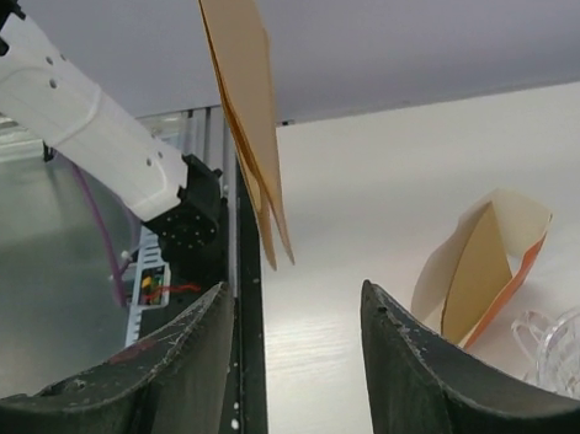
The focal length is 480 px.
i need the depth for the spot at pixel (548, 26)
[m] Its depth is about 0.727 metres.
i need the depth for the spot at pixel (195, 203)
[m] Its depth is about 0.477 metres.
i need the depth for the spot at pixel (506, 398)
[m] Its depth is about 0.066 metres.
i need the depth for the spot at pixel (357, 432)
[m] Its depth is about 0.456 metres.
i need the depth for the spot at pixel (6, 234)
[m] Its depth is about 0.686 metres.
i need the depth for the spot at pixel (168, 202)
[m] Its depth is about 0.468 metres.
